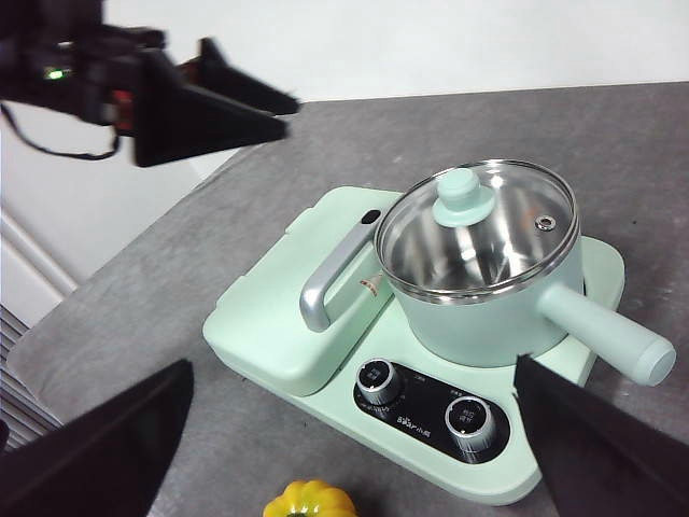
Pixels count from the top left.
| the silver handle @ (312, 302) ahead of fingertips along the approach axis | 11.0 inches. |
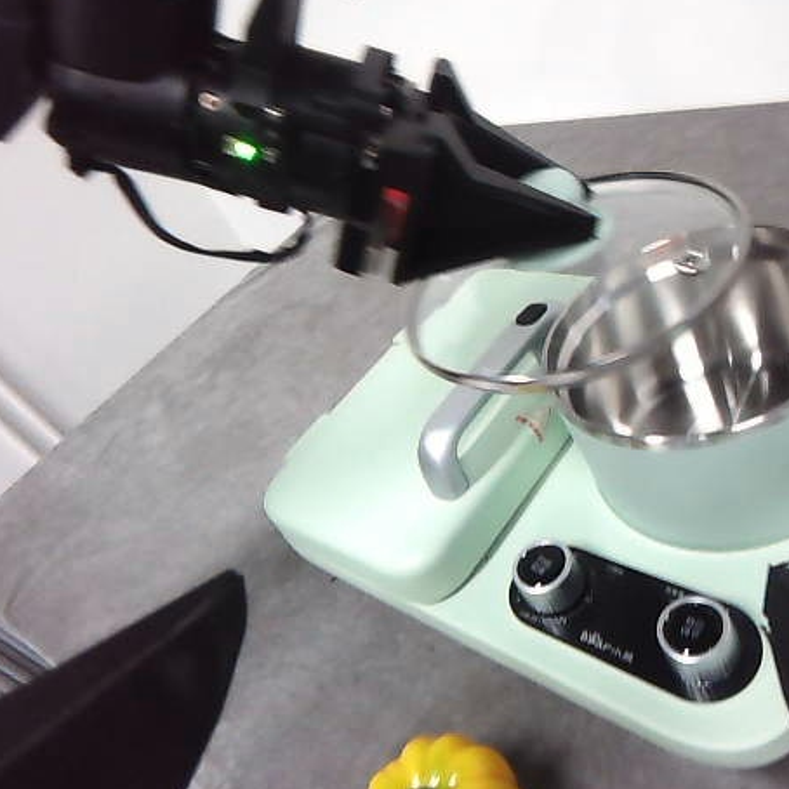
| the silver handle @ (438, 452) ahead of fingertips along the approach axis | 11.1 inches. |
